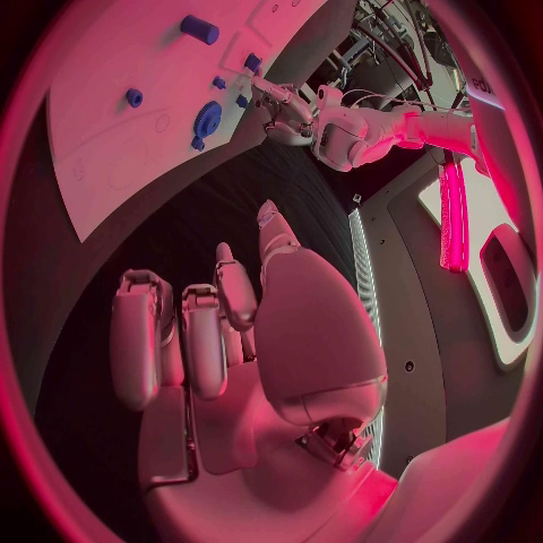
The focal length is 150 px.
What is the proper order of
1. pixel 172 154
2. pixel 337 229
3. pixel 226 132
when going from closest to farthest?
pixel 172 154
pixel 226 132
pixel 337 229

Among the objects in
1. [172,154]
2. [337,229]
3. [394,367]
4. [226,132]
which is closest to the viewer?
[172,154]

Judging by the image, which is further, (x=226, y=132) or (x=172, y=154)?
(x=226, y=132)

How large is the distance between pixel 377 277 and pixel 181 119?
78.20 inches

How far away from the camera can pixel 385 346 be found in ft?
3.493

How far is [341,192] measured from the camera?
8.219ft

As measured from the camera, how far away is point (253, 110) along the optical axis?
34.8cm

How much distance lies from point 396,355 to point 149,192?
5.447 feet

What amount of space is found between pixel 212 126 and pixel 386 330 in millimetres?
1669

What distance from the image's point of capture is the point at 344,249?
72.42 inches

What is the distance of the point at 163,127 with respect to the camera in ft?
0.466

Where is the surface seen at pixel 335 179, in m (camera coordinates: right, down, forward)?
(1.237, -1.338, 2.418)

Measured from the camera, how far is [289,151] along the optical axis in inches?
70.82

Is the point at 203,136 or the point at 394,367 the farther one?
the point at 394,367

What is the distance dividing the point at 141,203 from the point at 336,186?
294.3 centimetres

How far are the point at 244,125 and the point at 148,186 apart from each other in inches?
12.76

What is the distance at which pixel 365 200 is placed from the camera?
2431 millimetres

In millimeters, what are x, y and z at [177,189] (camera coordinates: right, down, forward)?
(-215, -156, 307)

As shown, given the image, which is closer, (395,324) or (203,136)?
(203,136)

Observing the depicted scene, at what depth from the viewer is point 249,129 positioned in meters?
0.432

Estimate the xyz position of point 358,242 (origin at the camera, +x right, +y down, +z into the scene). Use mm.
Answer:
(1398, -354, 2091)

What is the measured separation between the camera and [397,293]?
1.214 meters

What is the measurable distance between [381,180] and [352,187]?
0.592m
